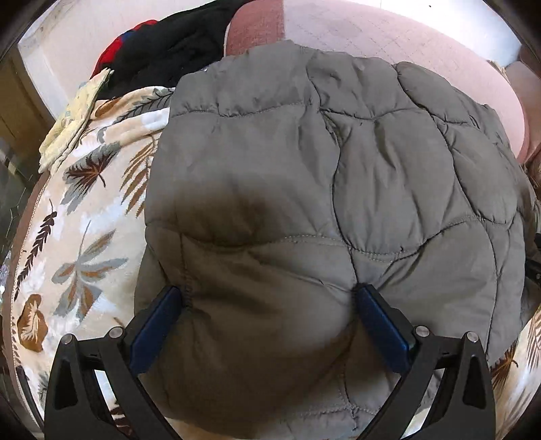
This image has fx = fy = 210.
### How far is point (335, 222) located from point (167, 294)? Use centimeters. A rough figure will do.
9

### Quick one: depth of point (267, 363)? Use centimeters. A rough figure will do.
9

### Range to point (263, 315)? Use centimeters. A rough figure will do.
9

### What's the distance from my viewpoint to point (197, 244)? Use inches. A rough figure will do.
4

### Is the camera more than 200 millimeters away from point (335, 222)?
no

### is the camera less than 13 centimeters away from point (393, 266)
yes

